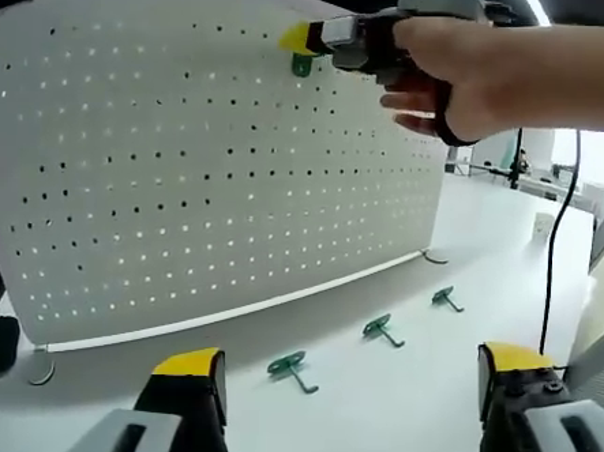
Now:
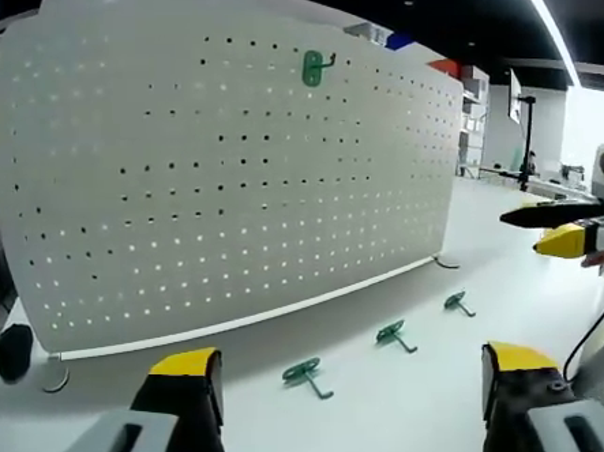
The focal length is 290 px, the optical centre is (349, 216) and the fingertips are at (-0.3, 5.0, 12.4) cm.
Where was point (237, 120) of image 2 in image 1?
[225, 109]
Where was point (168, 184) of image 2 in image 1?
[155, 173]
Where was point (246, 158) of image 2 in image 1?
[233, 148]
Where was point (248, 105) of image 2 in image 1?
[237, 94]
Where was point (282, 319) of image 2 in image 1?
[268, 311]
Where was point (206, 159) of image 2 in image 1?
[194, 149]
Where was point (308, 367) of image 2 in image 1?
[293, 361]
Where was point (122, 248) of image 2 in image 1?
[107, 238]
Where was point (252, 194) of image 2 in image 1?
[240, 184]
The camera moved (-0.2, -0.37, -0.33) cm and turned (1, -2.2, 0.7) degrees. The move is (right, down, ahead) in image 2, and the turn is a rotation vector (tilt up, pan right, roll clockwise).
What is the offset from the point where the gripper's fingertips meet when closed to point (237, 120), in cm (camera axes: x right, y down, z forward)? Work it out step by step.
In image 1: (225, 109)
Lens distortion: too large to triangulate
Depth ≈ 26.9 cm
Right of the camera ≈ -11.4 cm
Down from the camera ≈ -9.9 cm
From the fingertips = (right, down, depth) - fingertips = (-11.4, -9.9, 26.9) - (-0.3, 5.0, 12.4) = (-11.1, -14.9, 14.5) cm
Between the fingers? no
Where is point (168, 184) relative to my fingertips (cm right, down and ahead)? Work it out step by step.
In image 1: (155, 173)
Lens distortion: too large to triangulate
Depth ≈ 24.1 cm
Right of the camera ≈ -17.7 cm
Down from the camera ≈ -3.1 cm
From the fingertips = (right, down, depth) - fingertips = (-17.7, -3.1, 24.1) - (-0.3, 5.0, 12.4) = (-17.4, -8.1, 11.7) cm
Between the fingers? no
